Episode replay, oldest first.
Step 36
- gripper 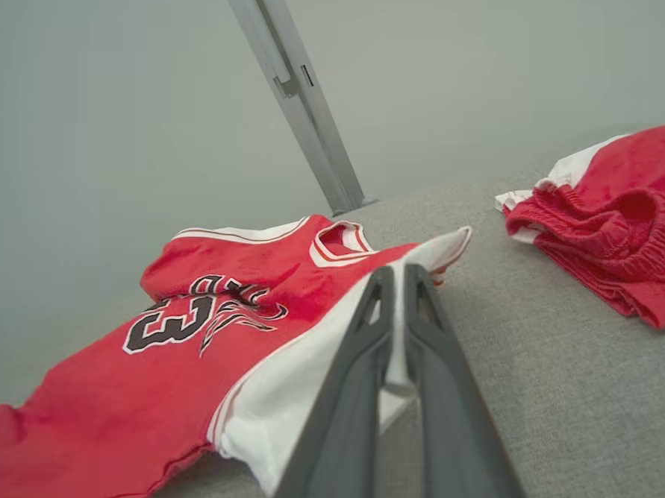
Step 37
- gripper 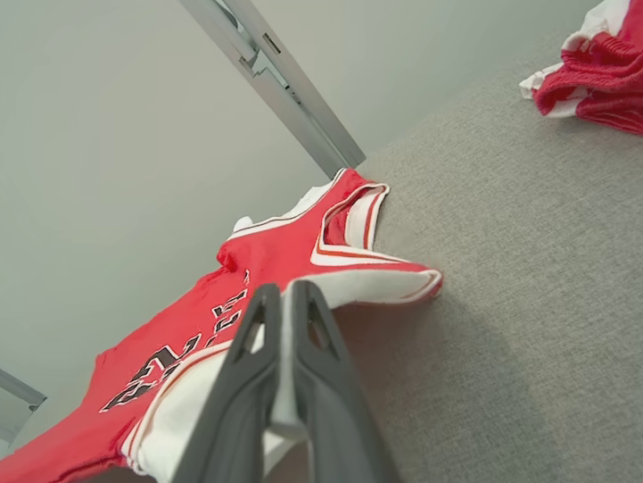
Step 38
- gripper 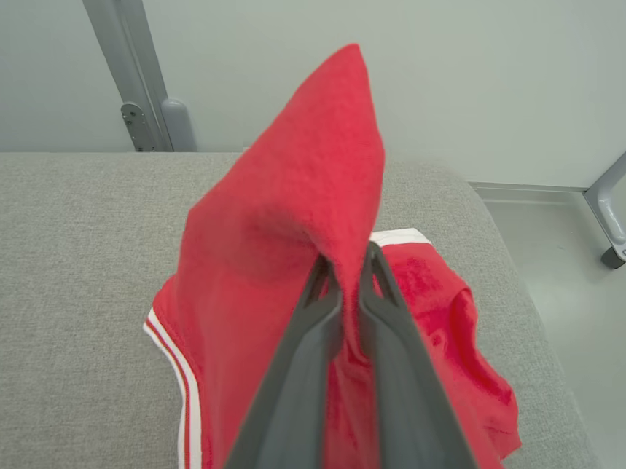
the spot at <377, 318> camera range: 7.5 cm
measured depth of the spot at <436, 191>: 40.6 cm
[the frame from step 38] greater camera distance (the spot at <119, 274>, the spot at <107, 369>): the spot at <119, 274>
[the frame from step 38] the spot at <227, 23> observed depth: 51.9 cm
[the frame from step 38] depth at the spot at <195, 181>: 36.6 cm
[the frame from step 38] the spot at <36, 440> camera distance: 22.3 cm
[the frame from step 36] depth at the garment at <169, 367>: 28.7 cm
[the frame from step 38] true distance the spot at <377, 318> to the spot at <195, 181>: 32.6 cm
